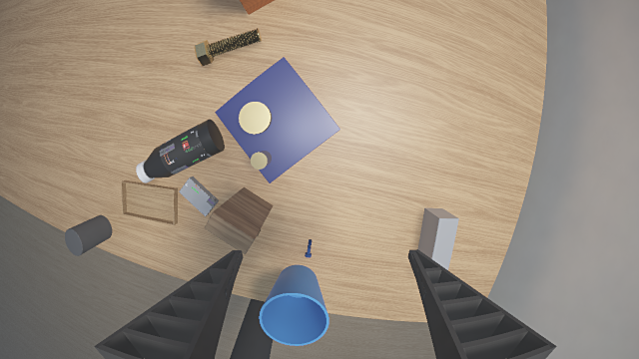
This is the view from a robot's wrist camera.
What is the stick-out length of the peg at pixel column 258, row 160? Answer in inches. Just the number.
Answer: 1.4
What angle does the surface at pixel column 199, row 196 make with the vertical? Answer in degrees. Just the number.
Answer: 89
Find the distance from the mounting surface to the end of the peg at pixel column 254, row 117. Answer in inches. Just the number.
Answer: 0.5
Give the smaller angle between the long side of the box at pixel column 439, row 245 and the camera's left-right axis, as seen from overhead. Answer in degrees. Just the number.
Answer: 86
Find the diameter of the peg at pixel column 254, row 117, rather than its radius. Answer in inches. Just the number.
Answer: 1.6
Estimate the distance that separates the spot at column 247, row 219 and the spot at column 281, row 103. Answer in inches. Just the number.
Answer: 6.0
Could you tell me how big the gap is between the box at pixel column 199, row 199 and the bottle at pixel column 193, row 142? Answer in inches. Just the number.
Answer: 0.5
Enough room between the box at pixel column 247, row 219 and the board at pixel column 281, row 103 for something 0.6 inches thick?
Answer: Yes.
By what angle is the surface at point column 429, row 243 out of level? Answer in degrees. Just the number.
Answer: 89
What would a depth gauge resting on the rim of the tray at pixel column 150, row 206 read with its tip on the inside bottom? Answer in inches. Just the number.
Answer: 0.4
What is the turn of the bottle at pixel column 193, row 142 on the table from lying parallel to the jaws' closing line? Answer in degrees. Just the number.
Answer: 22
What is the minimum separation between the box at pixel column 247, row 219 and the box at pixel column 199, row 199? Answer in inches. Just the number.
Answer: 1.0
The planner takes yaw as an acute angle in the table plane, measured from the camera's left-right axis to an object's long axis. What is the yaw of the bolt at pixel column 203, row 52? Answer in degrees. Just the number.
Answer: 14
